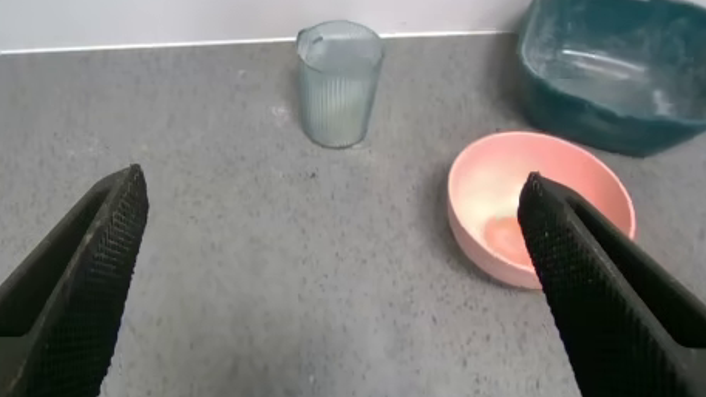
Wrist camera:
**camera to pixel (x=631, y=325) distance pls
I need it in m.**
0.086 meters

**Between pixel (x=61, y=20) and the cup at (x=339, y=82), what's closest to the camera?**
the cup at (x=339, y=82)

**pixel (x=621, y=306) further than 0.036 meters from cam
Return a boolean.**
true

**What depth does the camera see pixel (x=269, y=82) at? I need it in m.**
0.609 meters

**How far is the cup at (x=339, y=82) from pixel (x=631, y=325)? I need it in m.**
0.409 meters

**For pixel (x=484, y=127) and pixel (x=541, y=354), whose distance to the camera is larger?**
pixel (x=484, y=127)

